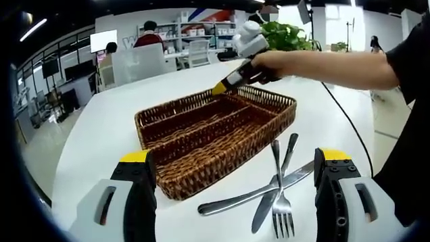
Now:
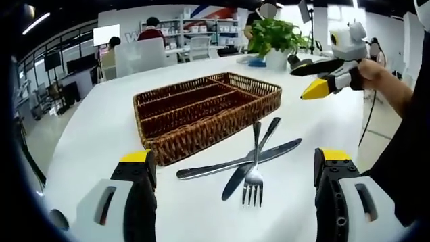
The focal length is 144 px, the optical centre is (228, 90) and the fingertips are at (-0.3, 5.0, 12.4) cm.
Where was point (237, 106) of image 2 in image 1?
[253, 125]
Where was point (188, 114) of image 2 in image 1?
[200, 136]
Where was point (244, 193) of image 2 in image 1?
[274, 223]
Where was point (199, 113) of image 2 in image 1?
[212, 133]
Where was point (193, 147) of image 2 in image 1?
[212, 177]
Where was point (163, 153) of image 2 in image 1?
[180, 189]
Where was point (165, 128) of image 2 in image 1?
[176, 154]
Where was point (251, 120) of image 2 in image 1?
[269, 139]
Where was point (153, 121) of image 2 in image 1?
[162, 148]
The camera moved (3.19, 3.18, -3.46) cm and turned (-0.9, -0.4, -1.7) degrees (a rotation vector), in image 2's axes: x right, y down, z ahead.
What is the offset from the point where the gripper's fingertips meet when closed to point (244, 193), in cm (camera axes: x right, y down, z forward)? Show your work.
Match in image 1: (274, 223)
Lens distortion: too large to triangulate
Depth by eye ≈ 15.0 cm
Right of the camera ≈ 2.1 cm
Down from the camera ≈ 13.4 cm
From the fingertips = (right, down, depth) − fingertips = (2.1, 13.4, 15.0) − (-0.3, 5.0, 12.4) = (2.4, 8.4, 2.6) cm
Between the fingers? no
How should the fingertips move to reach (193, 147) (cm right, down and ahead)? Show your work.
Match in image 1: (212, 177)
Lens distortion: too large to triangulate
Depth by eye ≈ 22.1 cm
Right of the camera ≈ -5.8 cm
Down from the camera ≈ 9.6 cm
From the fingertips = (right, down, depth) − fingertips = (-5.8, 9.6, 22.1) − (-0.3, 5.0, 12.4) = (-5.5, 4.6, 9.7) cm
Between the fingers? no
